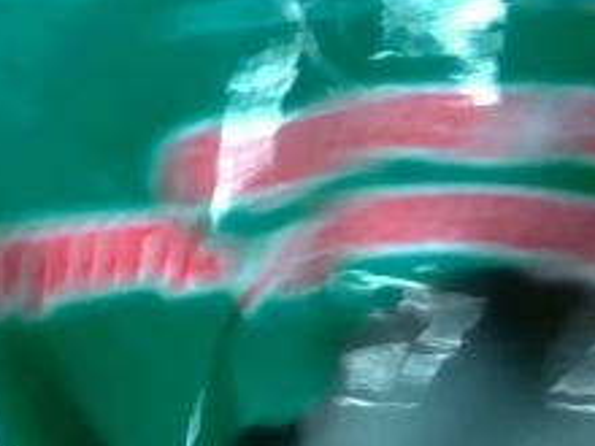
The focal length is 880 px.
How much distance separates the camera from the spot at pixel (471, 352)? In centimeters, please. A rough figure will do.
10 cm.
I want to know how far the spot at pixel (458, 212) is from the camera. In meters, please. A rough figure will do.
0.09 m.
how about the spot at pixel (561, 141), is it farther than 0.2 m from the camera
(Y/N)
N.
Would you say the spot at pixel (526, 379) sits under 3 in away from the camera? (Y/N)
N.
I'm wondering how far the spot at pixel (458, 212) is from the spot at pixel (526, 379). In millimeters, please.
21 mm.
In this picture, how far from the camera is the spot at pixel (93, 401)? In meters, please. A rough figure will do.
0.09 m.
